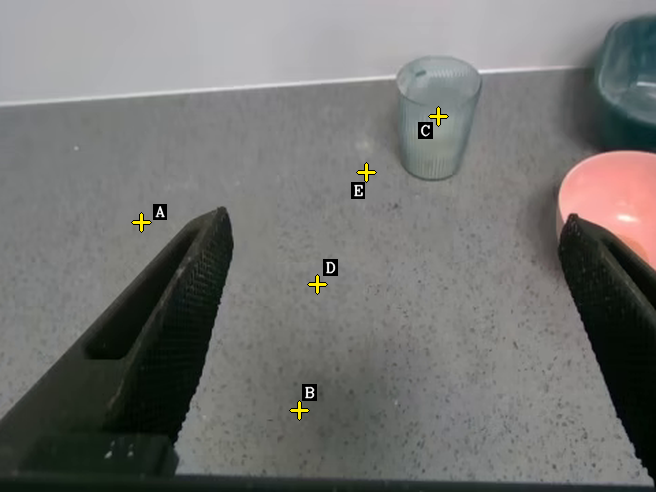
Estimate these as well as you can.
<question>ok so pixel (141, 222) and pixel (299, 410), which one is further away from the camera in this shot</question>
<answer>pixel (141, 222)</answer>
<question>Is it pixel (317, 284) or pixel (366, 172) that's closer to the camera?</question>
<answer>pixel (317, 284)</answer>
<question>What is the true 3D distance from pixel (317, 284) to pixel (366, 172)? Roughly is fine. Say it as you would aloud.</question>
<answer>sixteen centimetres</answer>
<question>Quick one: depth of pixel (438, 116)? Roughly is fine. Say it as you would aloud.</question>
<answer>forty-one centimetres</answer>
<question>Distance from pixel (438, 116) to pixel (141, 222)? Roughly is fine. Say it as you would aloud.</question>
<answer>thirty-four centimetres</answer>
